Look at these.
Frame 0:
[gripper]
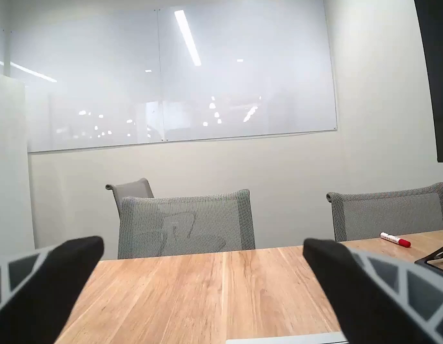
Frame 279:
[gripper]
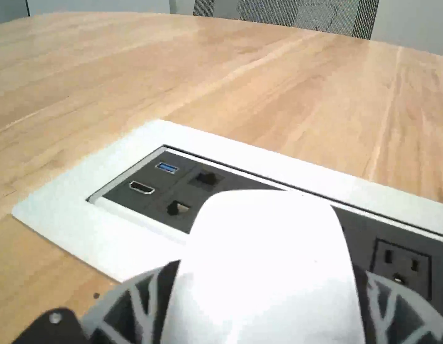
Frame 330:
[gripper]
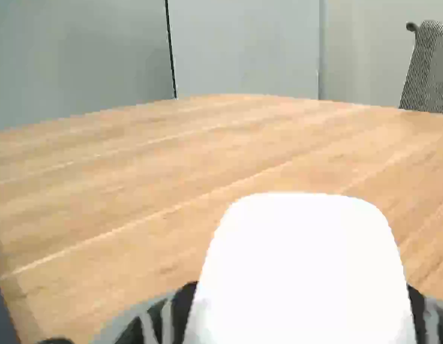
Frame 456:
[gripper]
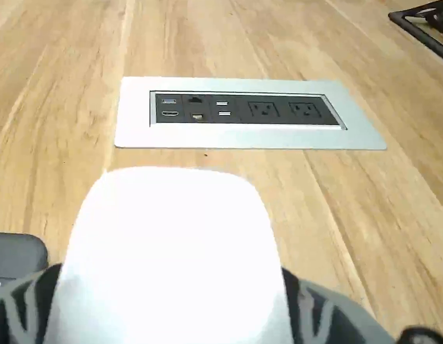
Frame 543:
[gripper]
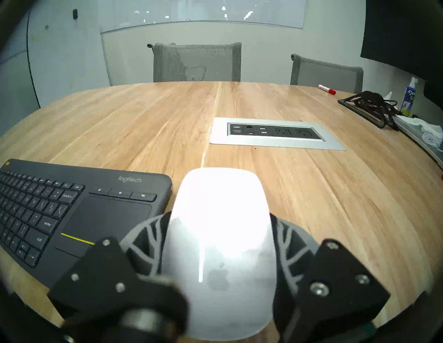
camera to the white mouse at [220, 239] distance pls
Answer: 0.09 m
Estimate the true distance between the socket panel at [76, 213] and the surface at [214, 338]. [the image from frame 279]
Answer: 0.10 m
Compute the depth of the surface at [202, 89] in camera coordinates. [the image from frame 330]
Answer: 2.15 m
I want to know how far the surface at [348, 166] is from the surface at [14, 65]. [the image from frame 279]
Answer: 0.43 m
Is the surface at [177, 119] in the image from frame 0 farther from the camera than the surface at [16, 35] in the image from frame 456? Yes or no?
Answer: yes
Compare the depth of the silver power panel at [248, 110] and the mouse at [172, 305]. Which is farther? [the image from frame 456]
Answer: the silver power panel
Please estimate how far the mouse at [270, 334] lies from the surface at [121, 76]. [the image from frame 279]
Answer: 0.31 m
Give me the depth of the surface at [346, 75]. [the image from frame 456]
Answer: 0.46 m
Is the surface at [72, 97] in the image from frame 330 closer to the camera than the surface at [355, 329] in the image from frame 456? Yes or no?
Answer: no
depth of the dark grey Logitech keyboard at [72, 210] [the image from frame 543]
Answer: 0.14 m
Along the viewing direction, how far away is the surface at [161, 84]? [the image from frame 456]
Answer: 0.40 m
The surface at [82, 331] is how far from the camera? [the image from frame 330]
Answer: 0.18 m
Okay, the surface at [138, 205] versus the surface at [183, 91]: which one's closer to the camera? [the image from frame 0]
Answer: the surface at [138, 205]
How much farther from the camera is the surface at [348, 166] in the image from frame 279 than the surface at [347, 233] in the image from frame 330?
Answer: 0.08 m
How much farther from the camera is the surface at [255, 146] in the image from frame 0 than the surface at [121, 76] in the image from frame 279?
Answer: 2.35 m
